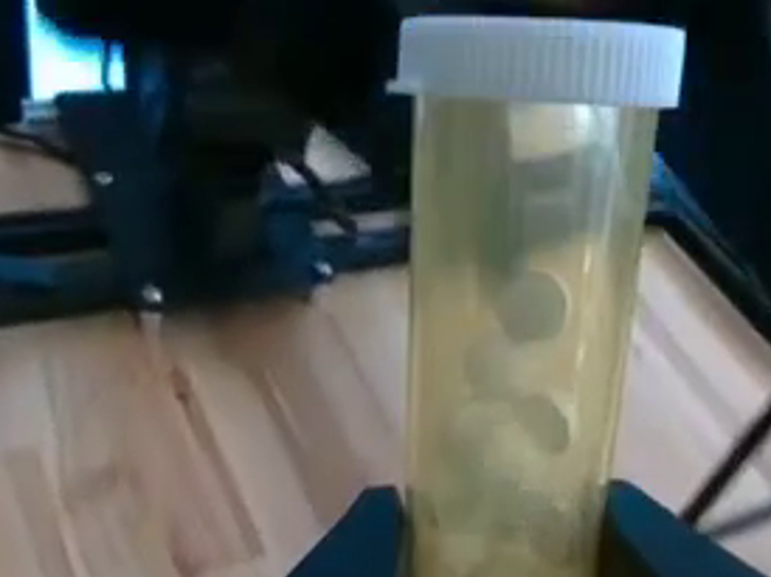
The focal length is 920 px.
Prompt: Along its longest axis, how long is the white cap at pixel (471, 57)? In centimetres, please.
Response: 2.8 centimetres

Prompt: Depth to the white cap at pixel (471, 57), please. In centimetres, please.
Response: 8.7 centimetres

